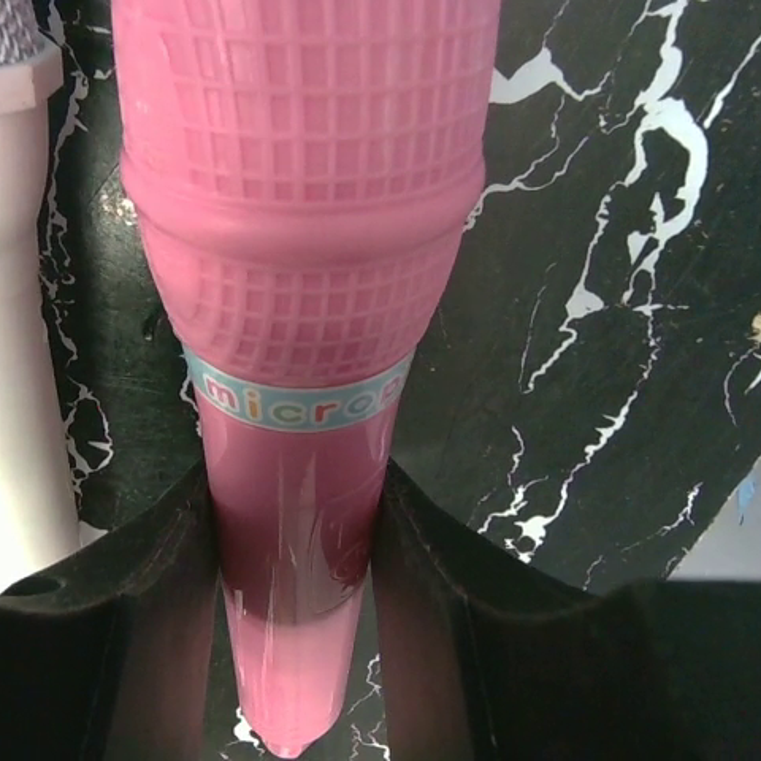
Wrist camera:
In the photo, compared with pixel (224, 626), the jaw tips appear higher.
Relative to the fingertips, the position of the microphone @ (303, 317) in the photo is higher.
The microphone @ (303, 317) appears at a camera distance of 72 mm.
